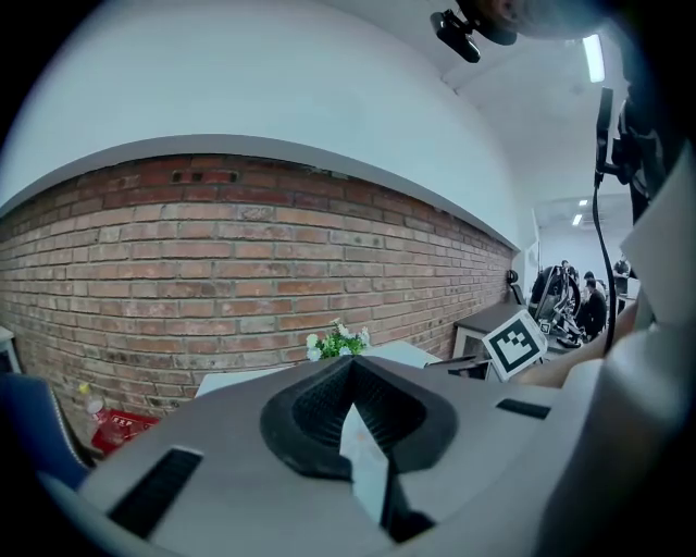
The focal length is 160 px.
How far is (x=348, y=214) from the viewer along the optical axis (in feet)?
1.912

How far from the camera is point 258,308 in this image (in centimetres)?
46.3

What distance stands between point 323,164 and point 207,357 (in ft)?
2.344

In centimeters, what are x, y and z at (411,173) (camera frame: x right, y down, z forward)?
(24.1, -39.1, 53.7)

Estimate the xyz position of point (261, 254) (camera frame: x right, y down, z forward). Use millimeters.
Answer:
(-260, -69, 461)

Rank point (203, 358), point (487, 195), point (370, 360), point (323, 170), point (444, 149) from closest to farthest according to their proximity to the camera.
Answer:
point (370, 360), point (203, 358), point (323, 170), point (444, 149), point (487, 195)

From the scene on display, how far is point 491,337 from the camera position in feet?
0.555

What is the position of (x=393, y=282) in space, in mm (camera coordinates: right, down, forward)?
(196, 23, 692)

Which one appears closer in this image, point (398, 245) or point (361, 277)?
point (361, 277)

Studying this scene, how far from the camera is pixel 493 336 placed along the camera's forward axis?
0.552ft

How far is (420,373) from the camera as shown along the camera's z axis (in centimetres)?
8.1

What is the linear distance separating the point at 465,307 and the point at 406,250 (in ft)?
2.459

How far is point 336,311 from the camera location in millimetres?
580

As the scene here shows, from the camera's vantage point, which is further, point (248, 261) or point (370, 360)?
point (248, 261)

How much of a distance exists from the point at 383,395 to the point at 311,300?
0.484m

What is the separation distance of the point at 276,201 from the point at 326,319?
1.401ft

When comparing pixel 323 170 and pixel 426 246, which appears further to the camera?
pixel 426 246

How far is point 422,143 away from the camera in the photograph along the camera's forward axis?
22.42 inches

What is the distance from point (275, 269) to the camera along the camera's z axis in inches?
18.98

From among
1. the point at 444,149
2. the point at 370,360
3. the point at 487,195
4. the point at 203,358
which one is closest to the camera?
the point at 370,360

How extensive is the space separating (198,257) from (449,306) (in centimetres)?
122.0

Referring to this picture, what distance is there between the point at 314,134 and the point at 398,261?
22.32 inches

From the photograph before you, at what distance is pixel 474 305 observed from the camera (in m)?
1.106
